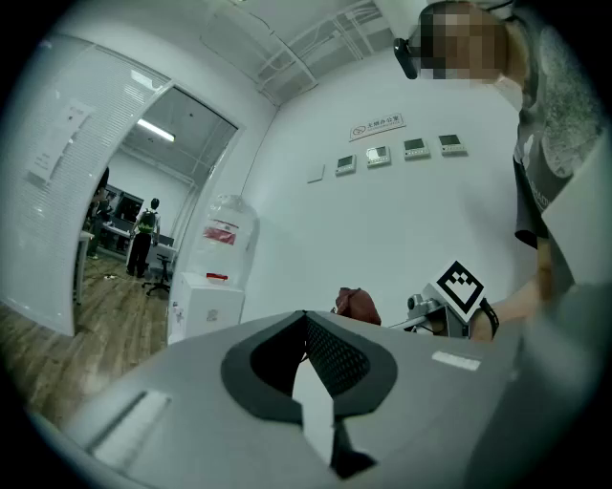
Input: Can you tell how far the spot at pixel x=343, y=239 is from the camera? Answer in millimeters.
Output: approximately 468 millimeters
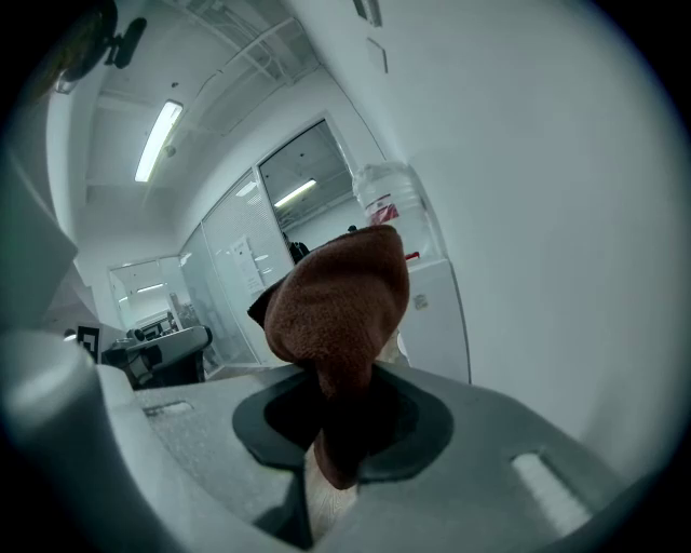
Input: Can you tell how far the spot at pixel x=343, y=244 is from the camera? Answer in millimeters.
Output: approximately 91 millimeters
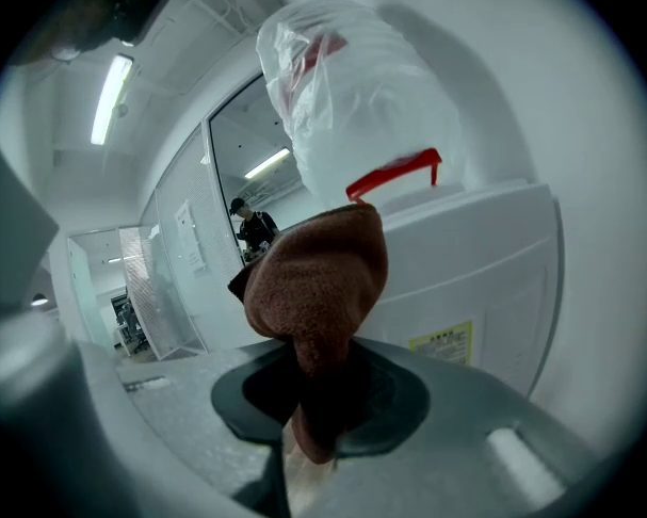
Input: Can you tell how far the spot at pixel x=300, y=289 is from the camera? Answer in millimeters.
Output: approximately 75 millimeters
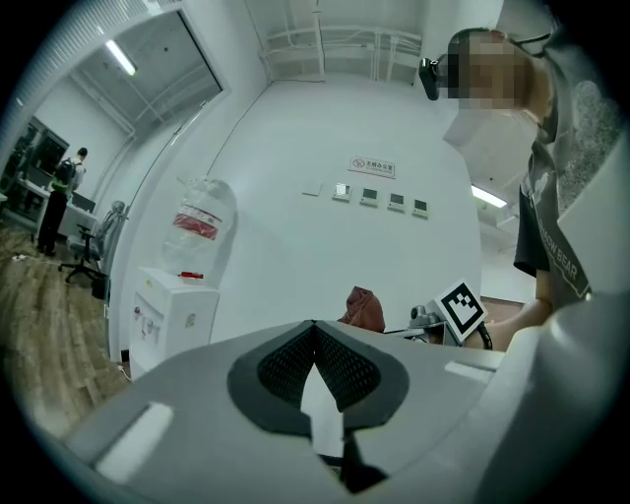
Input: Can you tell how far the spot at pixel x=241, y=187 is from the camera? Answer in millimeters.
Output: approximately 792 millimeters
